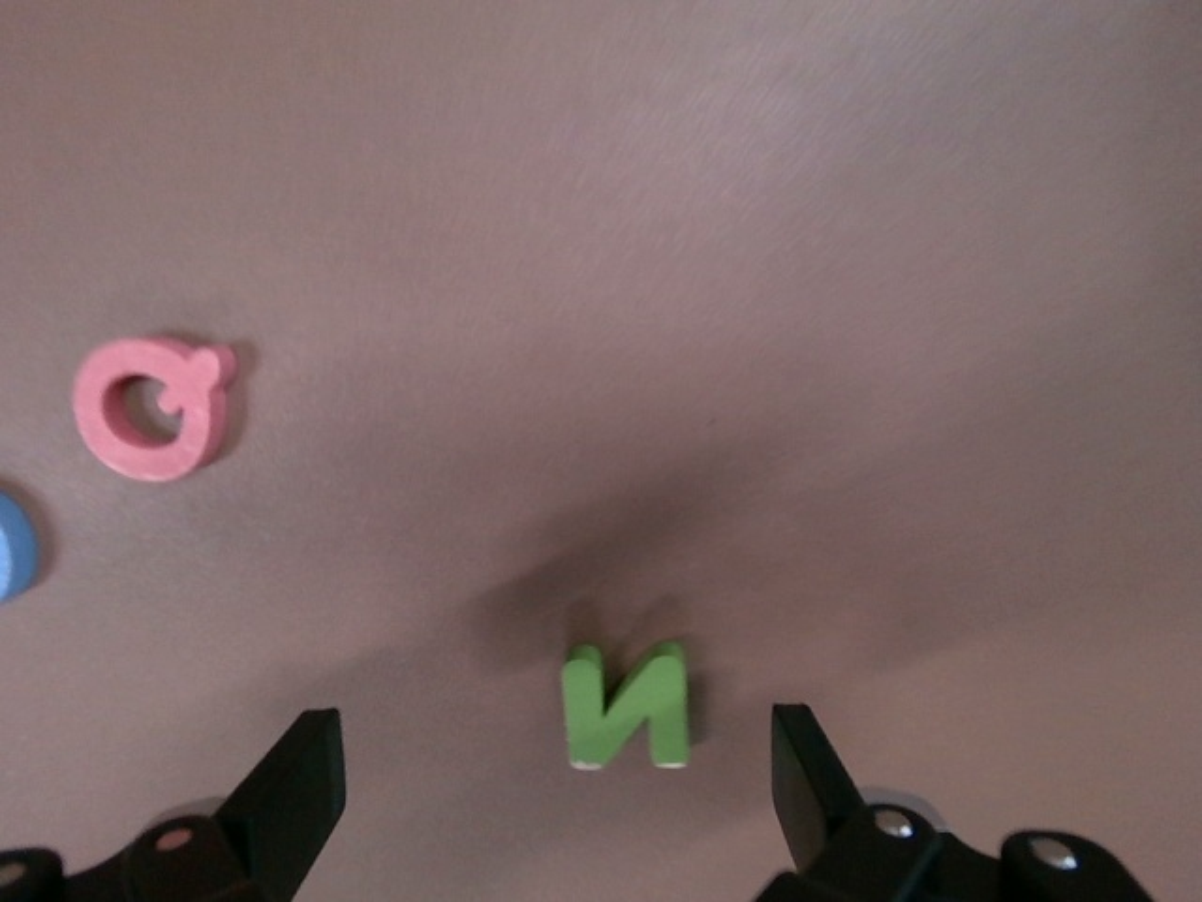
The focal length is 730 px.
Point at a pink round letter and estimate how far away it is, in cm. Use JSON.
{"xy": [194, 374], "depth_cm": 16.1}
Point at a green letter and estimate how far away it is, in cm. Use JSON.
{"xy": [652, 696], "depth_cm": 17.3}
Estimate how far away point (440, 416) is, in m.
0.17
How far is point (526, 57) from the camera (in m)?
0.15
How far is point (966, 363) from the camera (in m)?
0.16
